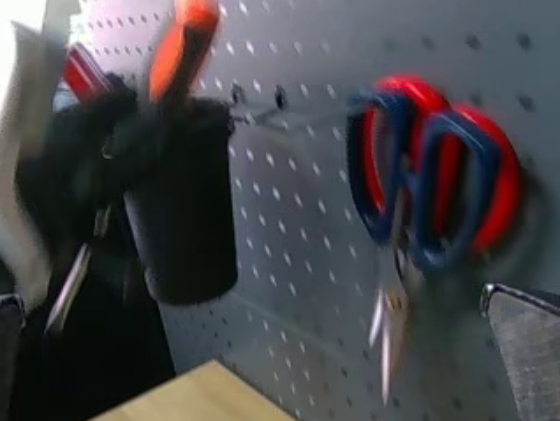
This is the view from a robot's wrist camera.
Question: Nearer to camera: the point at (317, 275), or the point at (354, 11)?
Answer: The point at (354, 11)

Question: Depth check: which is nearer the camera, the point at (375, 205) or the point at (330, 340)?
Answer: The point at (375, 205)

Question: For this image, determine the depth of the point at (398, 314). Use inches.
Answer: 15.4 in

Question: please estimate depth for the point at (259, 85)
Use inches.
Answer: 17.5 in

